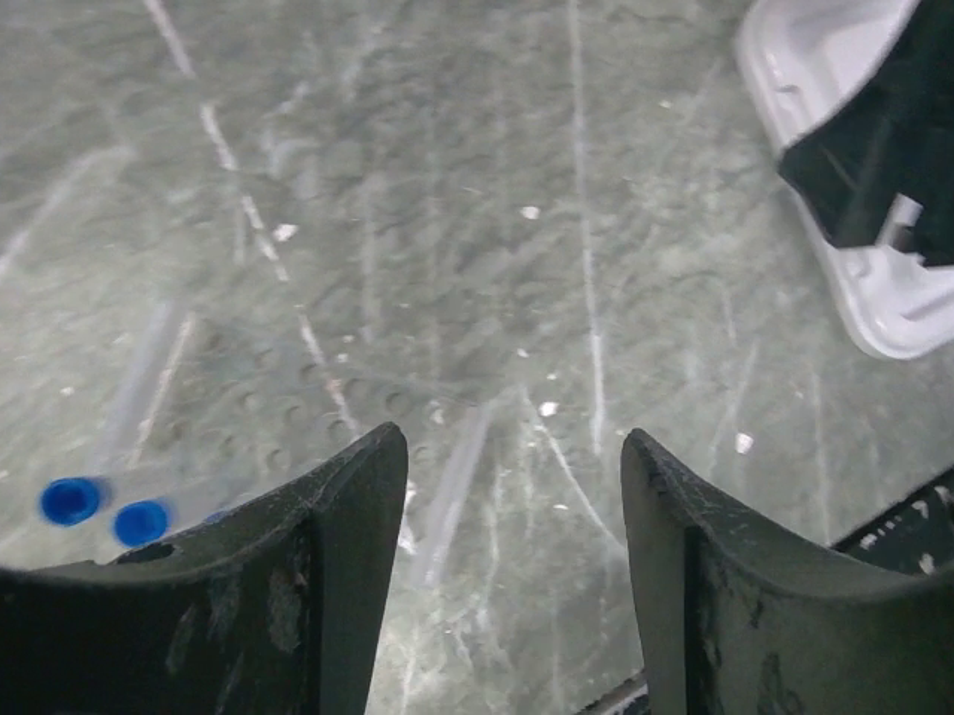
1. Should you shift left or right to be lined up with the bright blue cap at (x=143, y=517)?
left
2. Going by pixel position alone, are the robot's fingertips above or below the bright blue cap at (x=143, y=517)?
above
